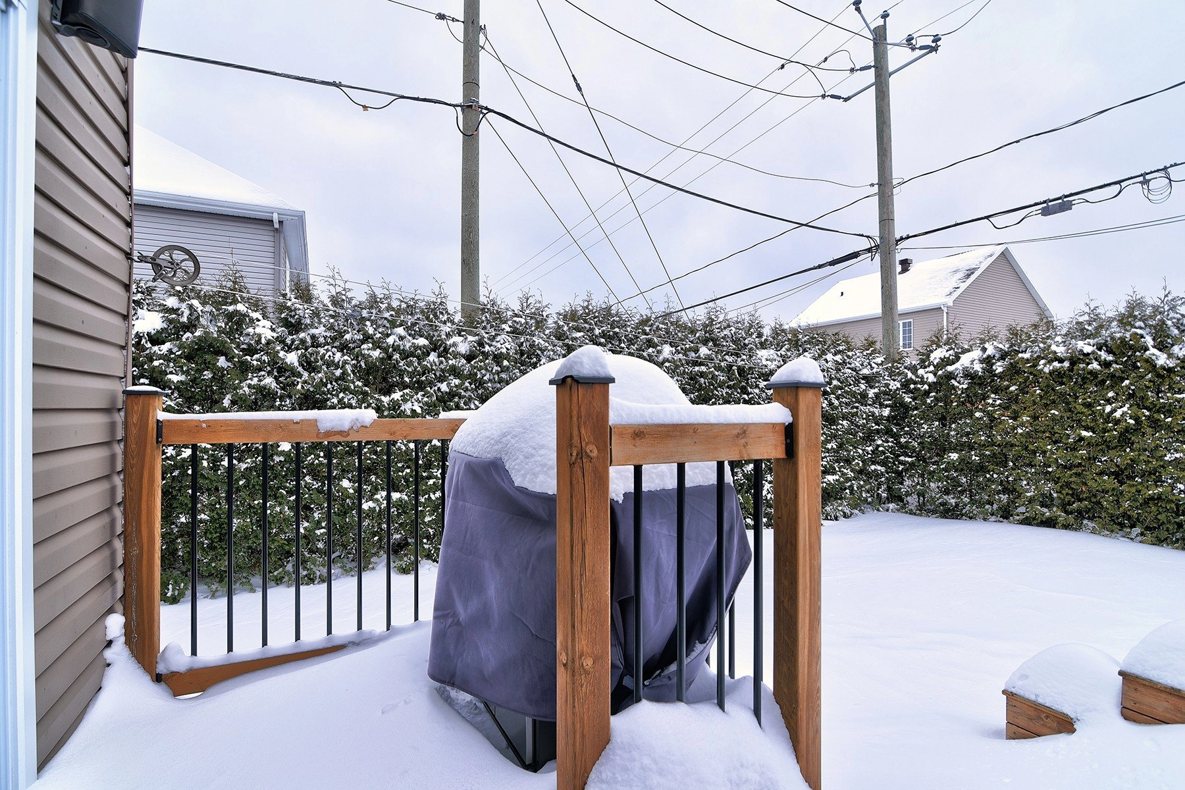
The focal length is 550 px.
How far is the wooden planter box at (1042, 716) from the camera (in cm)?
154.9
